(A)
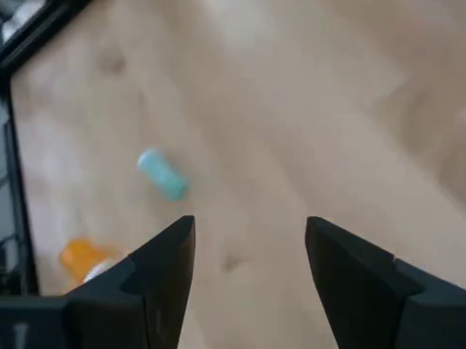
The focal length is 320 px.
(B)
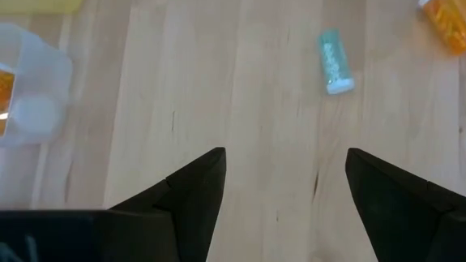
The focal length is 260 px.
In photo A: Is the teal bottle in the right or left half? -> Left.
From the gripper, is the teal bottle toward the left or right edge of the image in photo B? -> Right.
